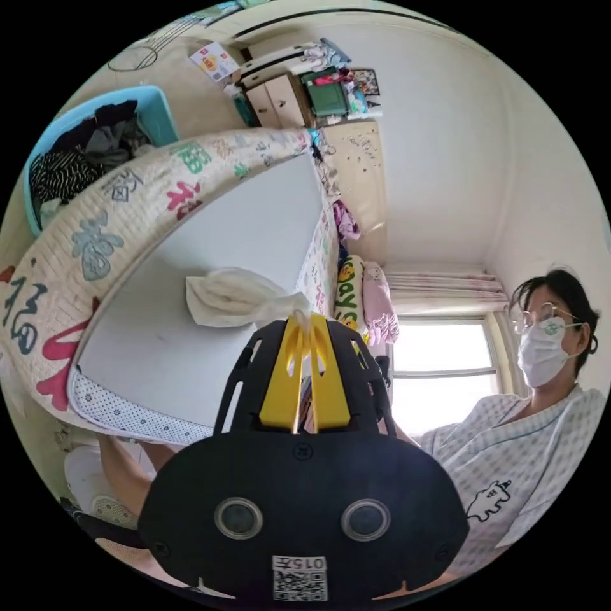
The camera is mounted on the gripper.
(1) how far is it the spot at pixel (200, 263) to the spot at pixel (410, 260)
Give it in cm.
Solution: 273.4
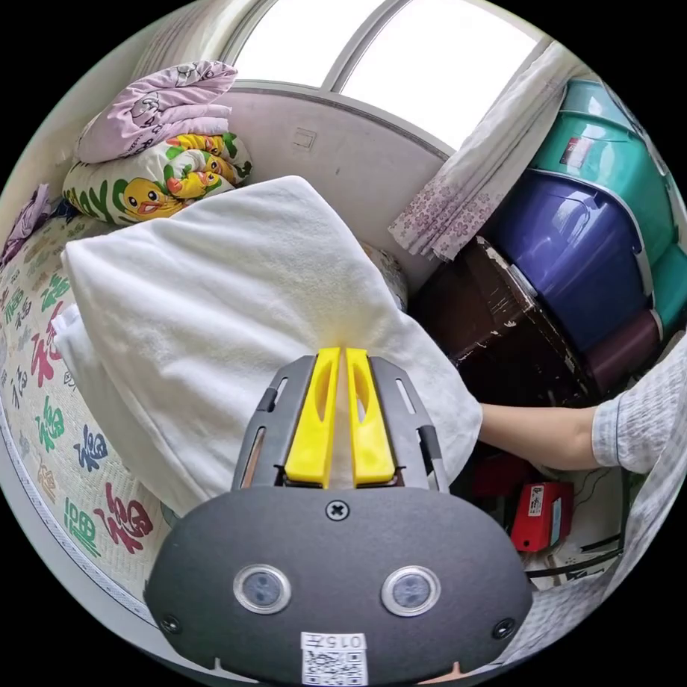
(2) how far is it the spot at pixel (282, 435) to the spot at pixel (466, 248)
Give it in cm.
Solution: 81.2
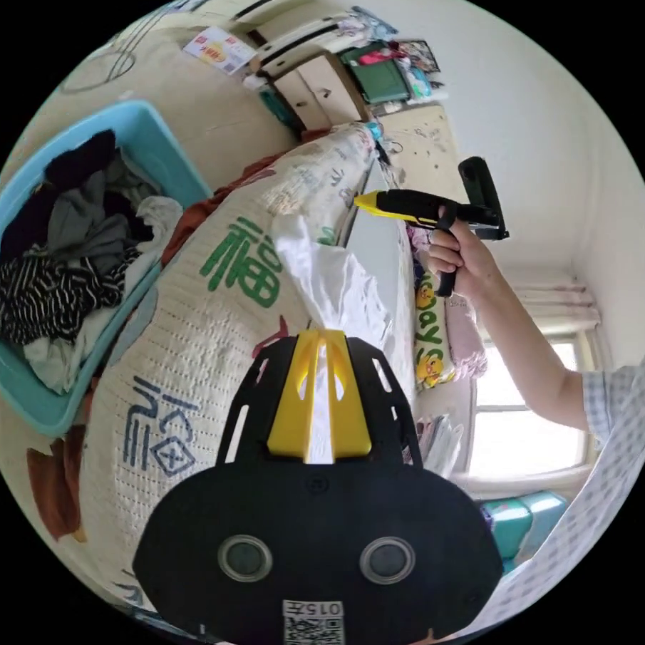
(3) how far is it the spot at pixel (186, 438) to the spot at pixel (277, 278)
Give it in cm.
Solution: 19.1
